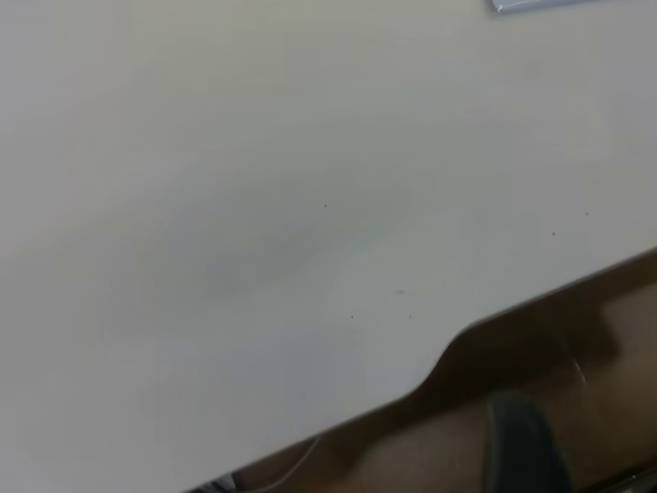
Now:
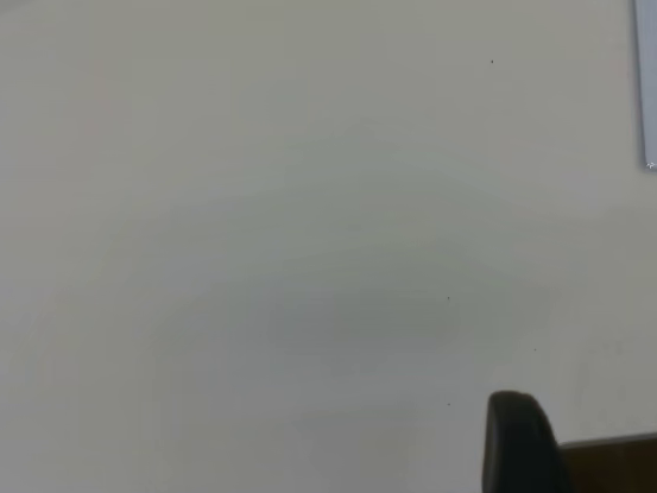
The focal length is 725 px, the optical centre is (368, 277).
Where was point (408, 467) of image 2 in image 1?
[327, 391]
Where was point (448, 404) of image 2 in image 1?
[352, 317]
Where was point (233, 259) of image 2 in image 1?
[82, 223]
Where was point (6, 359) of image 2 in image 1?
out of view
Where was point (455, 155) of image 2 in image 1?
[294, 45]
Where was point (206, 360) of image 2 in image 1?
[86, 341]
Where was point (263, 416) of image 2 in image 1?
[165, 382]
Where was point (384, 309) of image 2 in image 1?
[262, 236]
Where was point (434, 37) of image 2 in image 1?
out of view
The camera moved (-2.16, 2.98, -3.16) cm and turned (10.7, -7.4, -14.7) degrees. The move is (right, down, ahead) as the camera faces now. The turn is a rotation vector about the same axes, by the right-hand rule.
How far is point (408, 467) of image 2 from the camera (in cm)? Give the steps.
In image 1: (327, 391)
Lens distortion: small
Without the rotation = (327, 391) rotated by (-10.7, 7.4, 14.7) degrees = (373, 531)
Shift in y = 531 - 467 = 64 px
Pixels from centre = 531 - 277 = 254 px
Depth = (focal length * move down - pixels from centre * move ahead) / shift = (725 * 2.98 - 254 * (-3.16)) / 64 = (2160.5 - (-802.64)) / 64 = 2963.14 / 64 = 46.3 cm
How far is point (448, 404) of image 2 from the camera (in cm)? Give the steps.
In image 1: (352, 317)
Lens distortion: small
Without the rotation = (352, 317) rotated by (-10.7, 7.4, 14.7) degrees = (418, 462)
Shift in y = 462 - 404 = 58 px
Pixels from centre = 462 - 277 = 185 px
Depth = (focal length * move down - pixels from centre * move ahead) / shift = (725 * 2.98 - 185 * (-3.16)) / 58 = (2160.5 - (-584.6)) / 58 = 2745.1 / 58 = 47.3 cm
